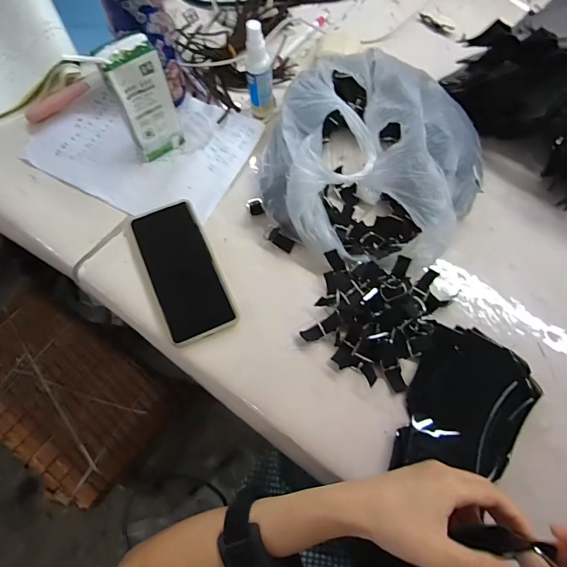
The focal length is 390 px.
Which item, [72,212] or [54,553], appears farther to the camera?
[54,553]

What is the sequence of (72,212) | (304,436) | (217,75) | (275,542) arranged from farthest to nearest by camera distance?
(217,75) > (72,212) > (304,436) > (275,542)

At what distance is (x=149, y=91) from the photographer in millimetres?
419

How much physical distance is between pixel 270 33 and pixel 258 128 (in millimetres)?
149

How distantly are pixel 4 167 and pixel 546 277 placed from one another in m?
0.660

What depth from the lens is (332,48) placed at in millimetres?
524

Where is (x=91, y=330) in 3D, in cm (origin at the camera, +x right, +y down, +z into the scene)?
(-31.0, 7.5, 63.6)

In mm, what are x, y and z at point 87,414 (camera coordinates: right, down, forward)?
(-298, 199, 598)

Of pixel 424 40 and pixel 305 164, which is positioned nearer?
pixel 305 164

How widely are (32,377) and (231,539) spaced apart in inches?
18.63

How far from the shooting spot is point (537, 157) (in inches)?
19.38

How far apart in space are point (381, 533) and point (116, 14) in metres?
0.524

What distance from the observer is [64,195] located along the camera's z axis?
474 mm

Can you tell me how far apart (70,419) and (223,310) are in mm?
360

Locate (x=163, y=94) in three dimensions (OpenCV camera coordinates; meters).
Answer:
(-0.132, -0.208, 0.432)

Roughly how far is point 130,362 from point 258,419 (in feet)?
0.994

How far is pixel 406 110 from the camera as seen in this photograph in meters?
0.401

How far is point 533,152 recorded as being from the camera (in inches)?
19.43

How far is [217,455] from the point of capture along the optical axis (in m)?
0.994

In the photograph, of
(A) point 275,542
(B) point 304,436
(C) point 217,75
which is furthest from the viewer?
(C) point 217,75

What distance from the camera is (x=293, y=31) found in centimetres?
57.0

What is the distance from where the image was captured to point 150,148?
47.3 centimetres
